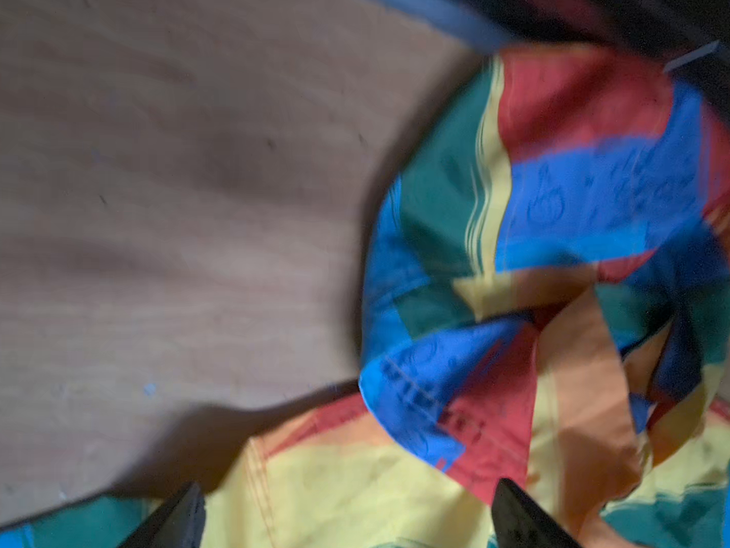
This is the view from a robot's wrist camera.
Which direction, right or left, would a robot push the jacket located at <367, 521> to get it to the hood located at <580, 203>?
right
Which way in the image should the gripper move, vertically, to close in on the hood located at <580, 203>? Reply with up or down.
up
Image question: is the jacket located at <367, 521> up or down from the hood located at <580, 203>?
down
